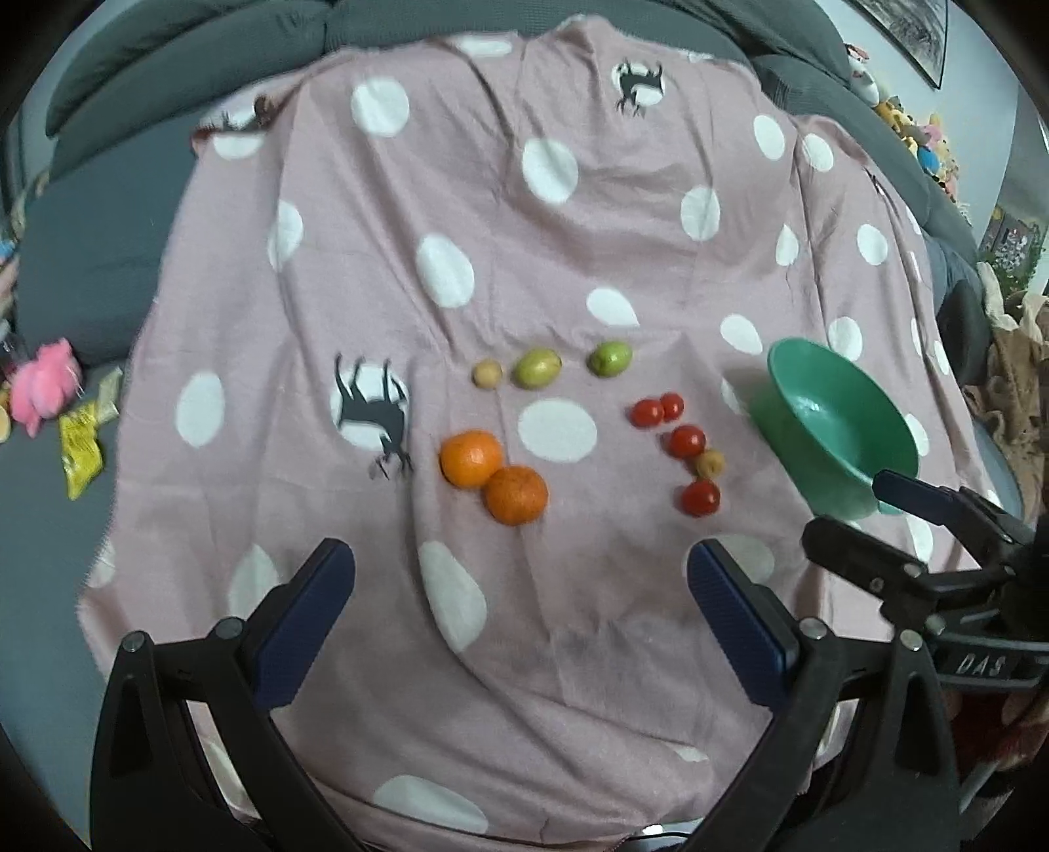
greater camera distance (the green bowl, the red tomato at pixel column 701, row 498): the green bowl
